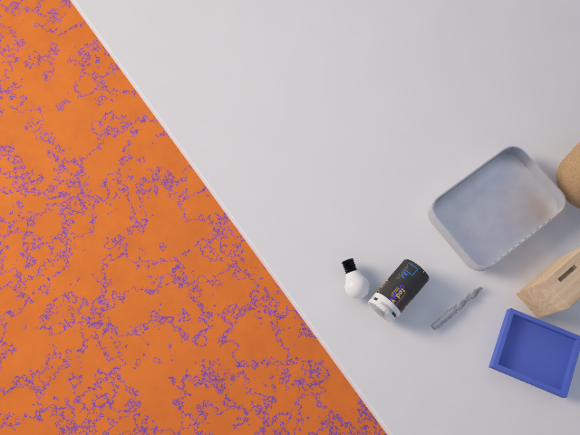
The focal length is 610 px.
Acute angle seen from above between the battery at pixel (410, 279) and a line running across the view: 48°
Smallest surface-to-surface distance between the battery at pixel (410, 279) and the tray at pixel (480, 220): 1.9 inches
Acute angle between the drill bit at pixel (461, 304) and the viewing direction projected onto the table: 51°
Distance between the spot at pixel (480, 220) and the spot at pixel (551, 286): 4.7 inches
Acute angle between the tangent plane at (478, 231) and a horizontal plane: 0°
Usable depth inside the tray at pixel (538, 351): 0.3 inches
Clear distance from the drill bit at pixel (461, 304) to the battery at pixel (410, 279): 1.3 inches
